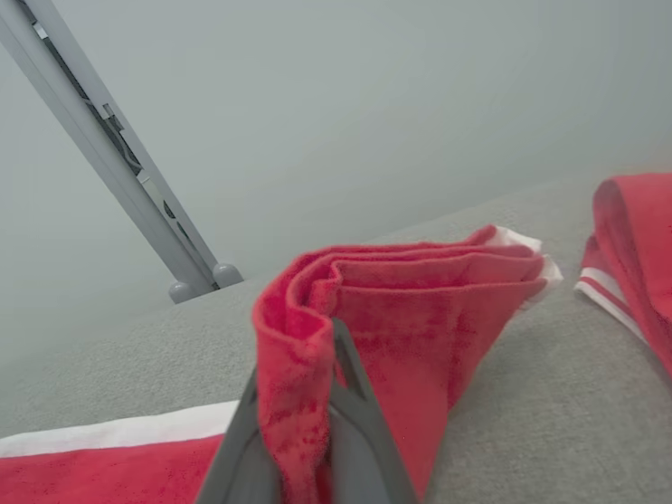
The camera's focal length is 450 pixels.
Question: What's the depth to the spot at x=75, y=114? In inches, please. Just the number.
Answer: 21.6

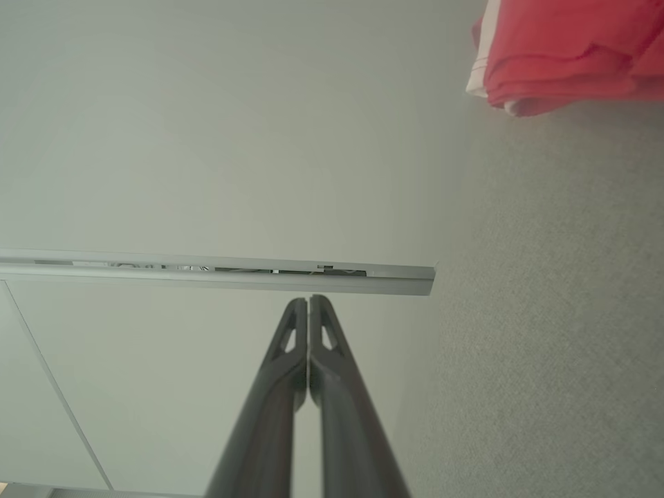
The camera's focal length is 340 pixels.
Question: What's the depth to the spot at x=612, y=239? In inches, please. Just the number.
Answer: 6.8

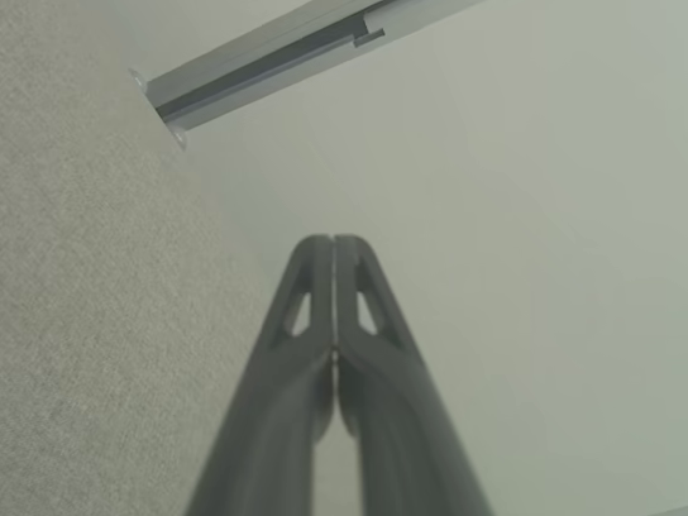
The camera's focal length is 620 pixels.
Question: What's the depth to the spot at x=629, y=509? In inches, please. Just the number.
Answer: 44.0

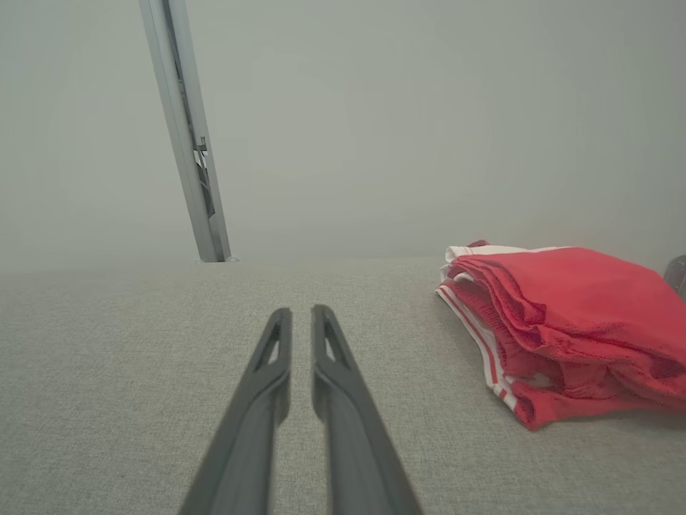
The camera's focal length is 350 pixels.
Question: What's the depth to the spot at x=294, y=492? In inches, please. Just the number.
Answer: 7.1

